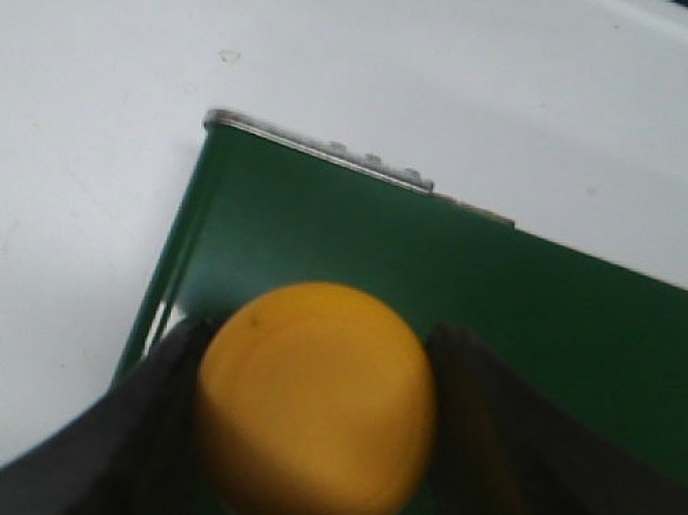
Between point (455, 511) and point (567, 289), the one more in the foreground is point (455, 511).
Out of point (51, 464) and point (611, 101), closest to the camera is point (51, 464).
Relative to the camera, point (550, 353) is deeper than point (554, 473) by 159 mm.
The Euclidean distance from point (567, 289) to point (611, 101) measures 139 mm.
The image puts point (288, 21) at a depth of 302 mm.
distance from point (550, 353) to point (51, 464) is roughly 190 mm
